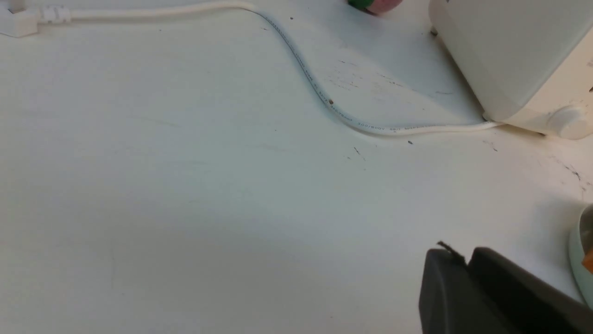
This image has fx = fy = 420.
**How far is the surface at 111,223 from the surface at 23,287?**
They're about 1.7 inches apart.

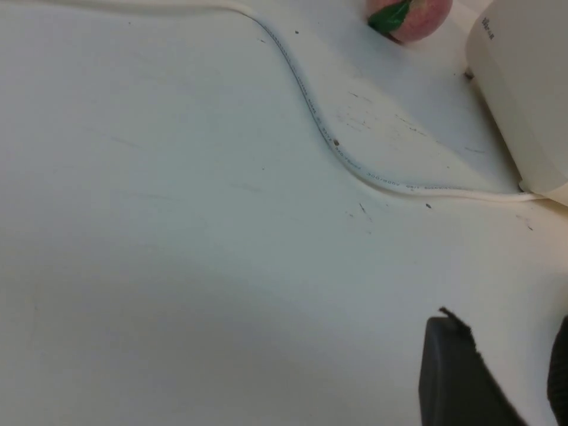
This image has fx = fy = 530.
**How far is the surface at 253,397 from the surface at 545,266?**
They're about 10.8 inches apart.

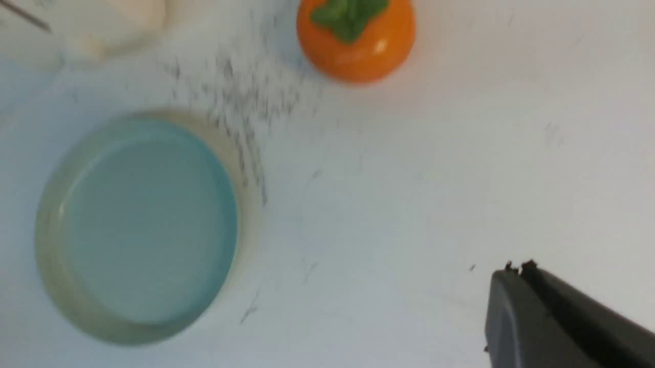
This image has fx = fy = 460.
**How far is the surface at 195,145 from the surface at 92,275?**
They're about 5.5 inches apart.

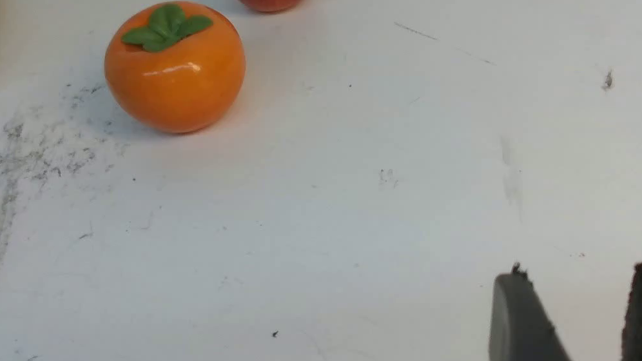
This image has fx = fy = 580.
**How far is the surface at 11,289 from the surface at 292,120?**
They're about 7.0 inches apart.

